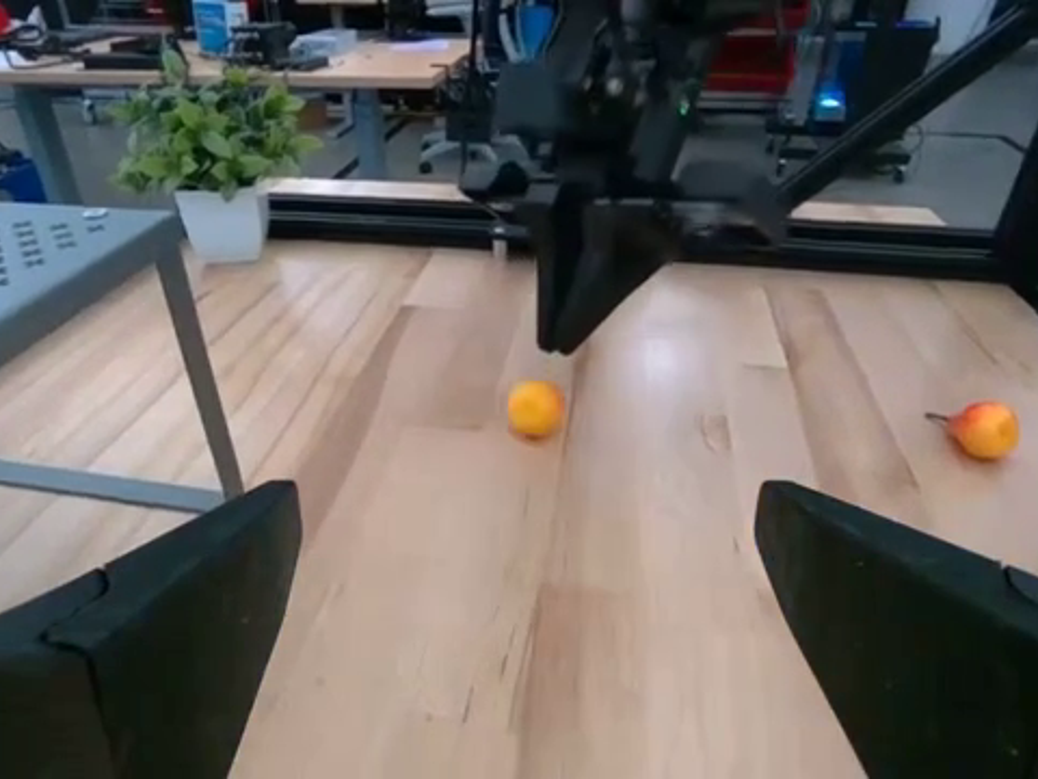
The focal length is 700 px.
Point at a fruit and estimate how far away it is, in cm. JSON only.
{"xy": [980, 425], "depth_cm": 37.2}
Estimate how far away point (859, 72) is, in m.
3.46
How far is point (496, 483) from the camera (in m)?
0.37
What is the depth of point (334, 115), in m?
3.43
